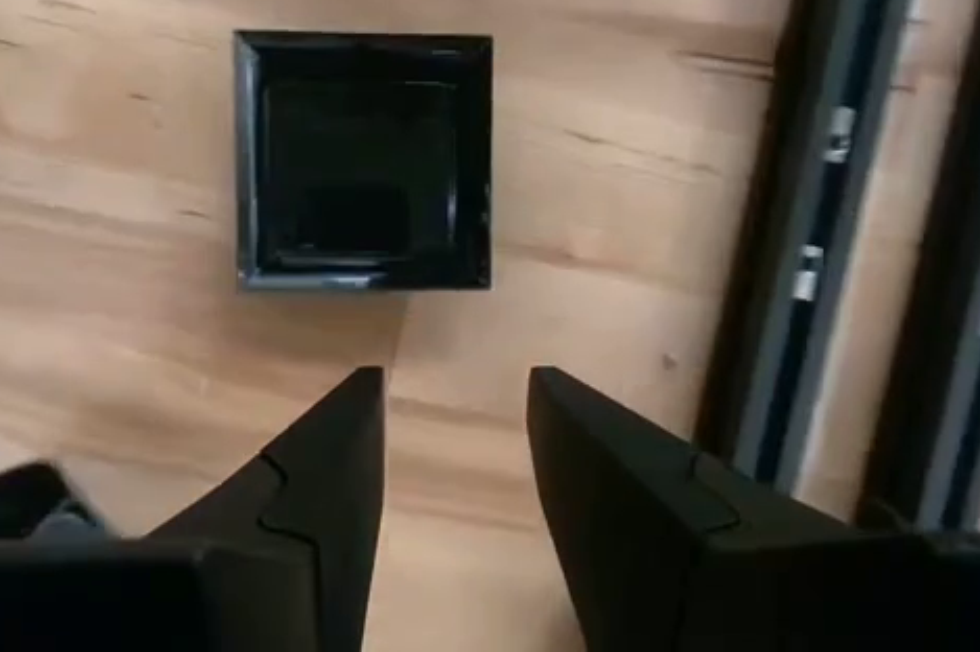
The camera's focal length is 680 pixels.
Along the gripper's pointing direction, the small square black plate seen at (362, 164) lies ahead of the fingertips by 8.0 cm.
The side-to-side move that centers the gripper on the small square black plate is 2.1 cm left.
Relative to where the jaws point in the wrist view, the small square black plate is 2.1 cm up.
